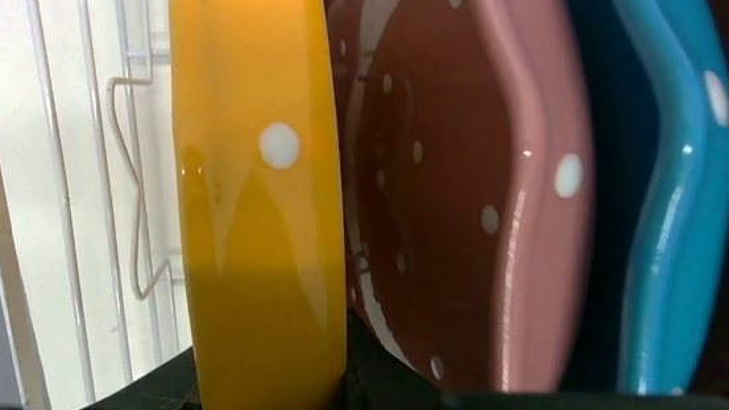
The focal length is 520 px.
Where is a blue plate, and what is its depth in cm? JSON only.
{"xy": [663, 202], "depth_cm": 7.3}
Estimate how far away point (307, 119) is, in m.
0.078
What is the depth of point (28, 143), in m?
0.263
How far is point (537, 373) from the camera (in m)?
0.084
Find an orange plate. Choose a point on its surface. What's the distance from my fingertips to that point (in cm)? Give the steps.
Where the fingertips would meet: pixel (290, 318), depth ≈ 14.9 cm
Orange plate: pixel (261, 202), depth ≈ 8.0 cm
Forward = object depth - fingertip depth = 8.0 - 14.9 = -6.9 cm
Right of the fingertips ≈ -0.2 cm
Down from the fingertips ≈ -2.6 cm
Distance = sqrt(forward^2 + right^2 + down^2) = sqrt((-6.9)^2 + (-0.2)^2 + (-2.6)^2) = 7.4 cm
